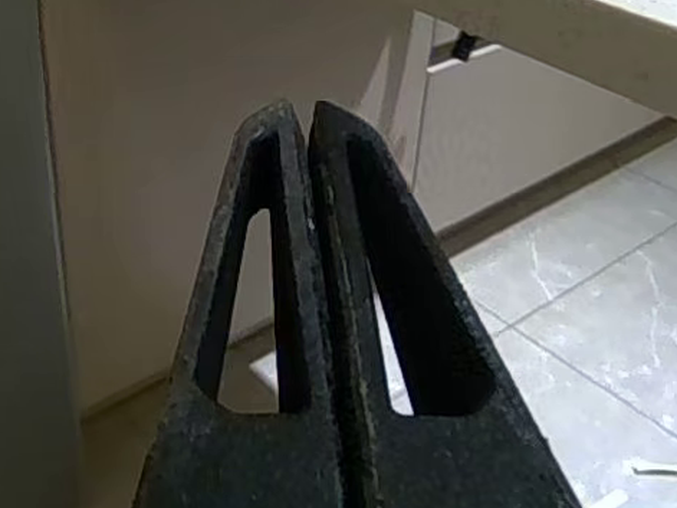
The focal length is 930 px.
The actual distance between point (296,29) and point (584,120) is close to 0.80 metres.
Between point (158,94) and point (584,120), the object deeper in the scene is point (584,120).
The range from the camera to point (663,451) is 1.39 metres.
Point (296,29) is at a depth of 1.14 metres.
In camera coordinates, point (624,268) has a depth of 1.72 metres.
Measured from the camera, point (459,156) is 1.54 metres away.
